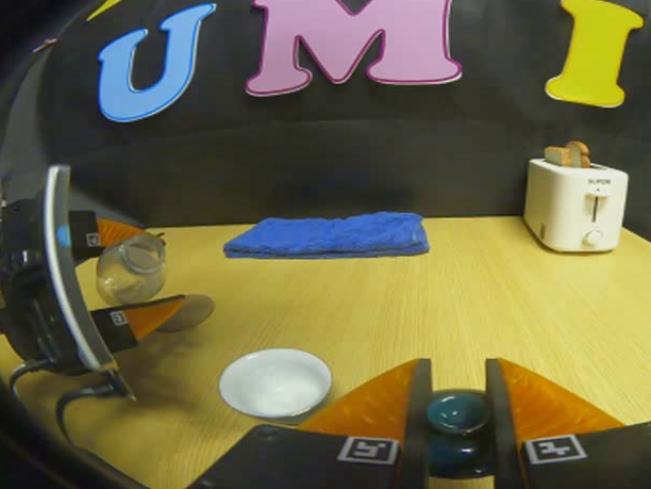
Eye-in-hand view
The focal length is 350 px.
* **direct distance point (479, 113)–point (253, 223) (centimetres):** 55.9
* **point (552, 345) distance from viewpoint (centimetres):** 26.3
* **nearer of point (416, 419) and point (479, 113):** point (416, 419)
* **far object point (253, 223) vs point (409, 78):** point (253, 223)
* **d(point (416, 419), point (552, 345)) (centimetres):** 26.2
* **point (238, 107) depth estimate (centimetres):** 64.8
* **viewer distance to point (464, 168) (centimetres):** 62.4
